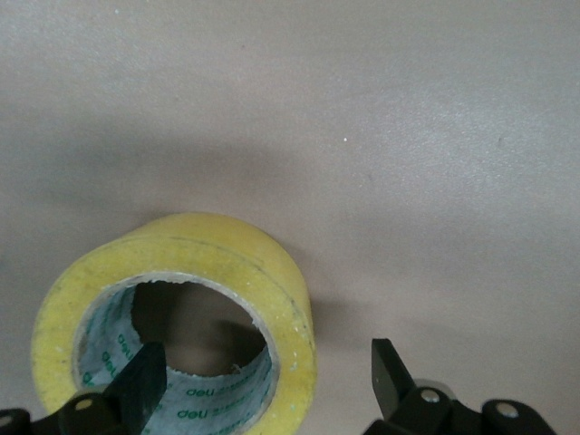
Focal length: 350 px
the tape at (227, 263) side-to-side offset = 13 mm to the left
